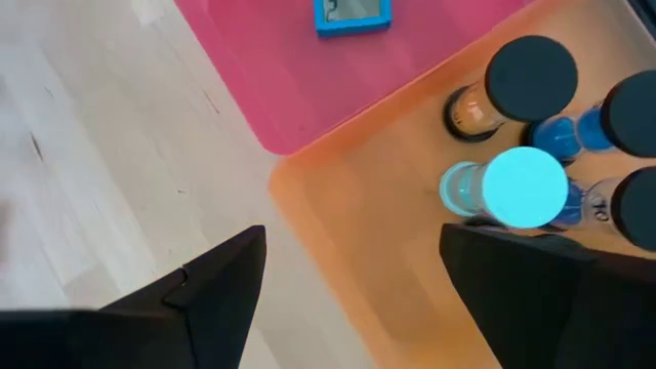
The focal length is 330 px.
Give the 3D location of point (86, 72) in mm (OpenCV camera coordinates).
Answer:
(-223, -104, 306)

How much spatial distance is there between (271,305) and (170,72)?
0.227 m

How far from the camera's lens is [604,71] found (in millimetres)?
266

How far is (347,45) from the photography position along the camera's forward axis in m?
0.287

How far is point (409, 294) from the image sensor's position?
0.279 metres

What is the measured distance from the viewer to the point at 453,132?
0.895 ft

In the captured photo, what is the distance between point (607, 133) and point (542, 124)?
81 millimetres

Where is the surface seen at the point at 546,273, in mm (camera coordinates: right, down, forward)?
(44, 18, 65)

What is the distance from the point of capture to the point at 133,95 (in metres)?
0.302

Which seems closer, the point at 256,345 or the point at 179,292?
the point at 179,292

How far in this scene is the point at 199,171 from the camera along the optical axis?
0.971 ft

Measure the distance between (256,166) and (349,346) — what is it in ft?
0.571

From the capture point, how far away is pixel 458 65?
24.7 centimetres

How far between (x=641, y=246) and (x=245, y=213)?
263mm

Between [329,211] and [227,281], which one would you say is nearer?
[227,281]

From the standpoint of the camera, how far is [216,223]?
0.294 metres

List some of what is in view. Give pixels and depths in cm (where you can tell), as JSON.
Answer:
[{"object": "red tray", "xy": [277, 71], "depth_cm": 29.2}, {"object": "teal block", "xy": [352, 12]}, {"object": "orange tray", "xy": [370, 255], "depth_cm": 28.2}]

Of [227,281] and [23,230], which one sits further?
[23,230]
